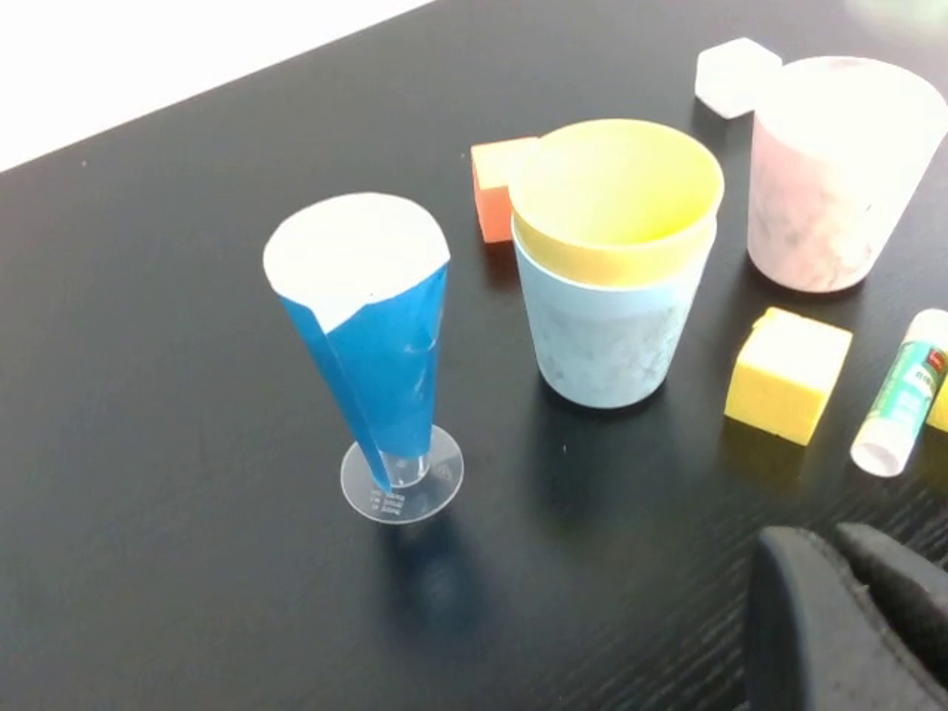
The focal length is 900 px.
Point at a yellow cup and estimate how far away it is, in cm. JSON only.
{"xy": [615, 194], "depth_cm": 37.1}
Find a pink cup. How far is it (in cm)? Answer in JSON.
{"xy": [845, 165], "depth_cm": 37.1}
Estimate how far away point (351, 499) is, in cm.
37.3
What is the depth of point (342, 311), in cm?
27.0
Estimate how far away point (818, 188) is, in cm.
38.1
